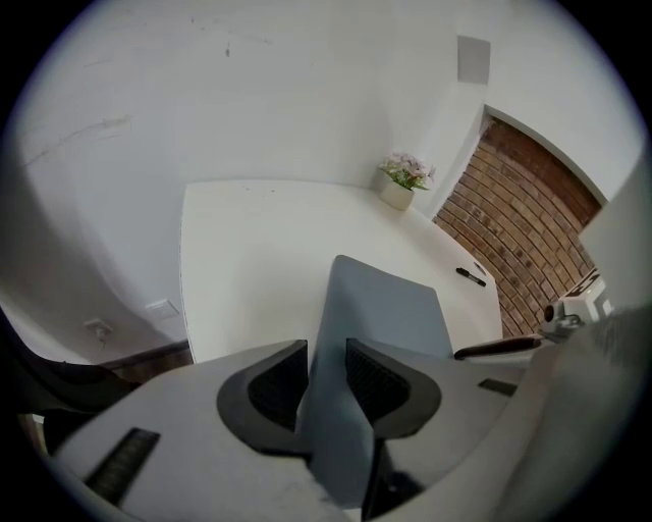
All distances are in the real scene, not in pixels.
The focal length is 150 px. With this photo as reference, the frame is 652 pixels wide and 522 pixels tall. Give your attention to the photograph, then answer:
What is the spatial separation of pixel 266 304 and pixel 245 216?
149mm

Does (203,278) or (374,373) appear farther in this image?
(203,278)

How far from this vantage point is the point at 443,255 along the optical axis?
357mm

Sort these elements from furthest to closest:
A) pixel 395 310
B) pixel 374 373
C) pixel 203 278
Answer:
pixel 395 310 → pixel 203 278 → pixel 374 373

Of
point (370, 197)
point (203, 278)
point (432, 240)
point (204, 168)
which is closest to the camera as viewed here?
point (203, 278)

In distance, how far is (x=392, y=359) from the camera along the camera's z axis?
6.8 centimetres

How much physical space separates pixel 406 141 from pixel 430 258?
533mm

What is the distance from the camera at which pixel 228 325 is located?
0.340 feet

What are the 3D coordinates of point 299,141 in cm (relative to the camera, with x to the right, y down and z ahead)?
(-6.8, -29.1, 31.6)

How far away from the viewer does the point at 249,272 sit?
146mm

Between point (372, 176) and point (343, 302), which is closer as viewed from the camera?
point (343, 302)

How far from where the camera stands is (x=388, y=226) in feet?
1.155

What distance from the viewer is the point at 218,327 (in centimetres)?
9.9

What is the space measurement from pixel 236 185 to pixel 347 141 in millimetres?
333

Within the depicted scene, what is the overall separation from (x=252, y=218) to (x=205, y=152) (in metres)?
0.201

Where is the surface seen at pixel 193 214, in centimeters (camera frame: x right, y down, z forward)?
(-19.4, -6.7, 17.7)

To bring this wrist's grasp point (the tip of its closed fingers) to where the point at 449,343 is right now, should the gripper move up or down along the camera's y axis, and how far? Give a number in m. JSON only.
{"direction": "down", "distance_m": 0.052}

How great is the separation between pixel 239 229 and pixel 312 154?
30.7 centimetres

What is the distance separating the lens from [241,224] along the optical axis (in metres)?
0.194

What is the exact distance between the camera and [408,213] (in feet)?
1.745

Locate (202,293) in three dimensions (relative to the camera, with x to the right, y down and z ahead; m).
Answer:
(-0.110, 0.029, 0.113)

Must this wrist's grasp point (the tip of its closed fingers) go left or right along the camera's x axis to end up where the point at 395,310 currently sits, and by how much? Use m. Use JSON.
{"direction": "right", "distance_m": 0.068}

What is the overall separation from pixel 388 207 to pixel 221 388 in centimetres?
56.0

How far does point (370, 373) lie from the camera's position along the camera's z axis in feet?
0.239

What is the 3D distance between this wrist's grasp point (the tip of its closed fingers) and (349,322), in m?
0.031

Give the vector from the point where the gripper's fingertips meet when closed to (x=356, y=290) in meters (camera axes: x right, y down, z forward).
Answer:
(0.023, -0.022, 0.049)

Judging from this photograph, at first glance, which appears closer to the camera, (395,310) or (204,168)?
(395,310)
